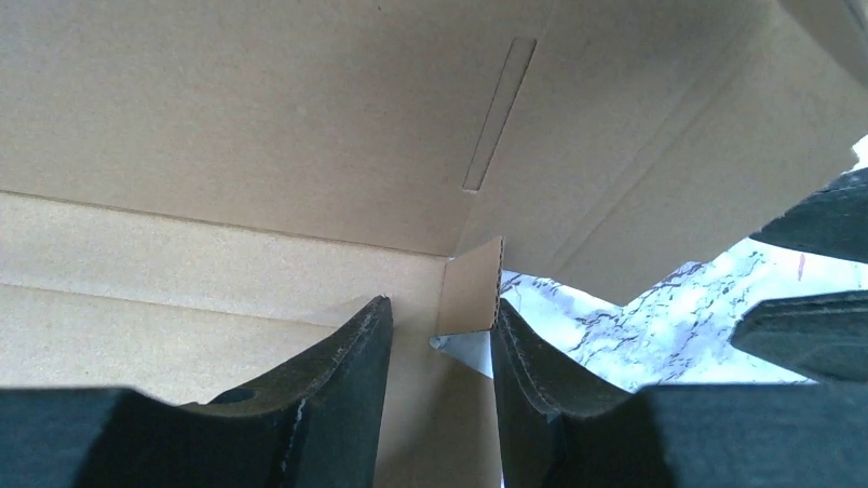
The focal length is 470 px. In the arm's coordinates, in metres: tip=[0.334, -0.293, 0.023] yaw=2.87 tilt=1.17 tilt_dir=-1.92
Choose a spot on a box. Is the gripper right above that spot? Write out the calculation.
Box: at (270, 113)
Where the gripper would land: (439, 307)
Offset right in the image: about -0.045 m
Offset up in the image: about 0.032 m
Image right, in the arm's axes = (cos(yaw), sin(yaw)) = (cos(2.87), sin(2.87)) = (-0.963, 0.268)
Image up, in the arm's axes = (-sin(yaw), cos(yaw)) = (-0.268, -0.963)
Move = offset right * image right + offset up * image up = -0.045 * (-0.963, 0.268) + 0.032 * (-0.268, -0.963) = (0.035, -0.043) m
Target = tip + move = (0.334, -0.293) + (0.035, -0.043) = (0.369, -0.336) m
Distance to move = sqrt(0.035^2 + (-0.043)^2) = 0.055 m
Lined up (within 0.02 m)? 0.055 >= 0.02, so no
